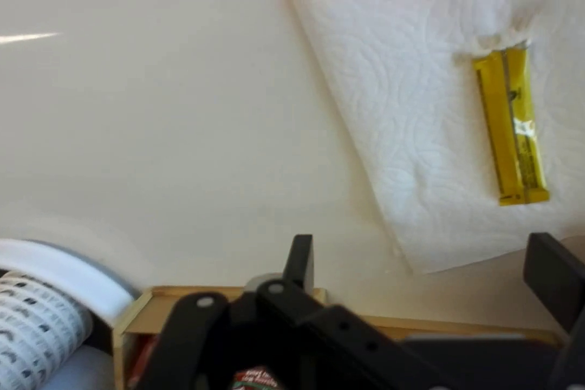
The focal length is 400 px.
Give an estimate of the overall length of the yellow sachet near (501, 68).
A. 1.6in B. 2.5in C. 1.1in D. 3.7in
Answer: D
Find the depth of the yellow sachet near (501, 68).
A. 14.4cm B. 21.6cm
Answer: B
